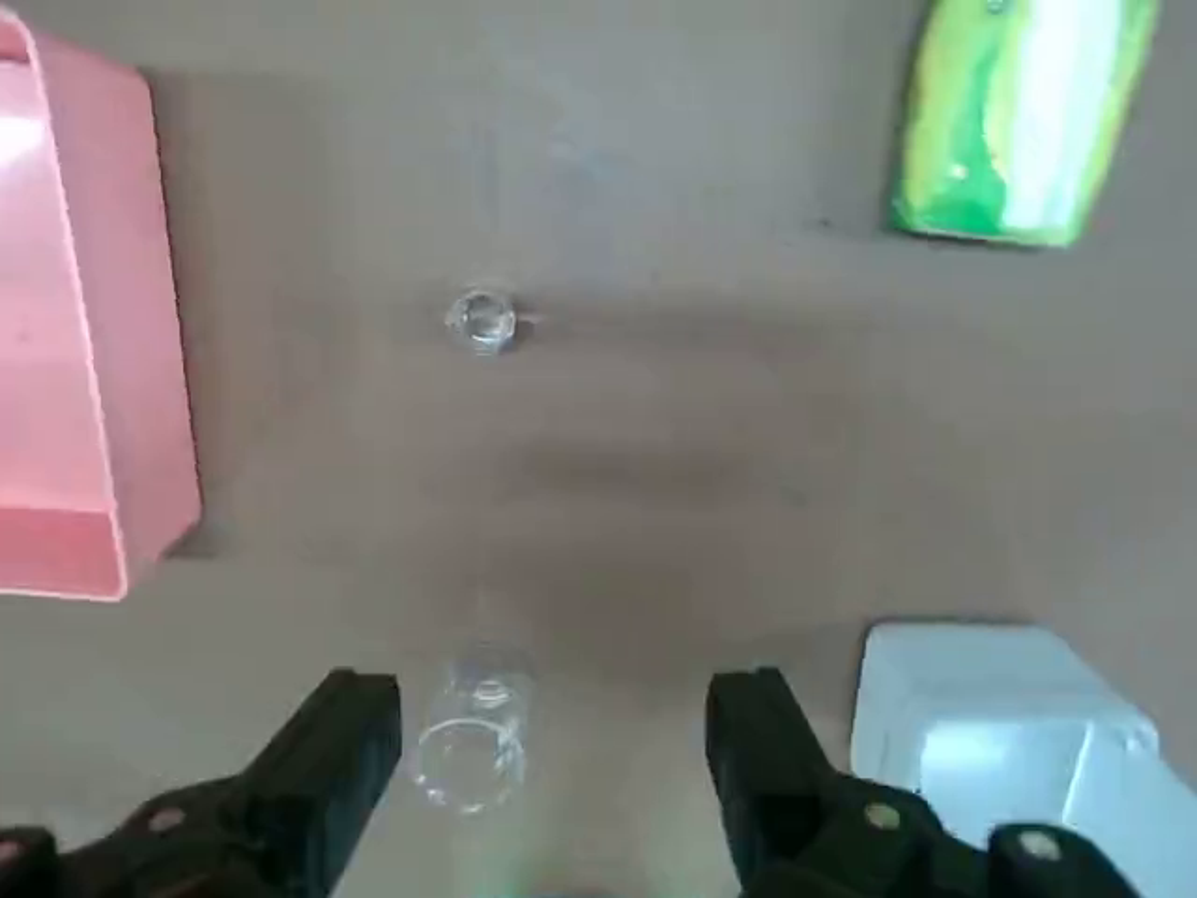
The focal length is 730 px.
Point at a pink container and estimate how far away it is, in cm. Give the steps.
Pixel: (109, 350)
Endpoints: (100, 60), (100, 599)
Size in the image = 599 - 60 = 539 px
Actual size ≈ 31.2 cm
Depth = focal length · actual size / size in the image = 730 · 31.2 / 539 = 42.3 cm
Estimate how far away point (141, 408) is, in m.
0.45
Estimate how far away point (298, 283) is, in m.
0.48
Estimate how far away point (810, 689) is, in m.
0.57
